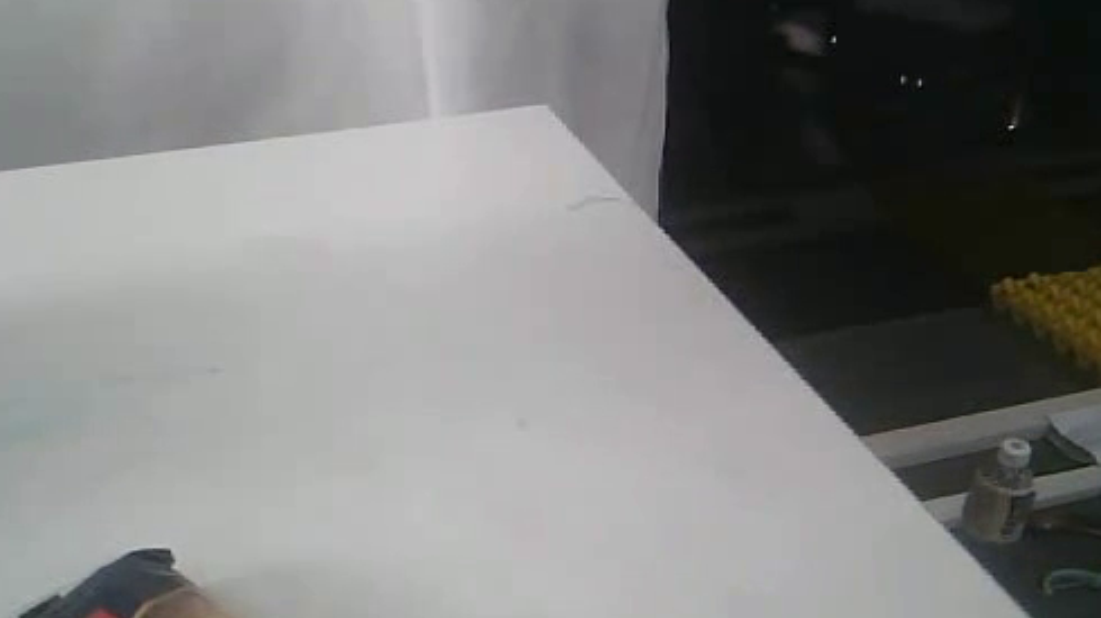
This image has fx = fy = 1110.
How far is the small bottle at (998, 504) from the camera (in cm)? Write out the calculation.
Physical span ≈ 10.0 cm
Edges: (984, 541), (1024, 441)
Span in pixels = √((1024 - 984)² + (541 - 441)²) = 108 px
Distance from the camera = focal length · physical span / span in pixels = 1110 · 10.0 / 108 = 102.8 cm
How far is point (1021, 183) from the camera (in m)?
1.77
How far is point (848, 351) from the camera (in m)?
1.42
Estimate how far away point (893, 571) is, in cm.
38.4
